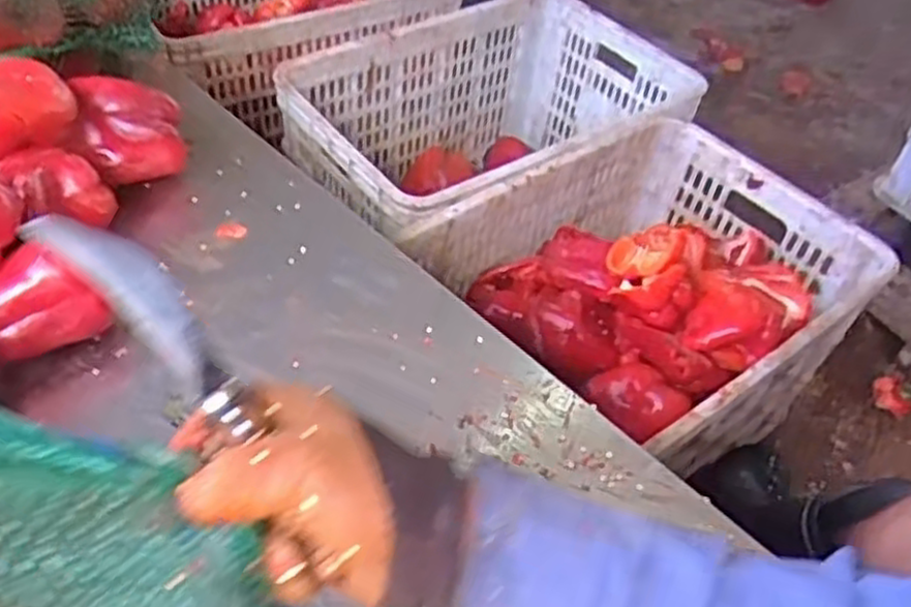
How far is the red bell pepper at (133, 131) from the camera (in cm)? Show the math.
Endpoints: (64, 143), (185, 143)
Actual span ≈ 10.9 cm
Apparent span = 185 - 64 = 121 px
Focal length ≈ 780 px
Depth = focal length * actual span / apparent span = 780 * 10.9 / 121 = 70.3 cm
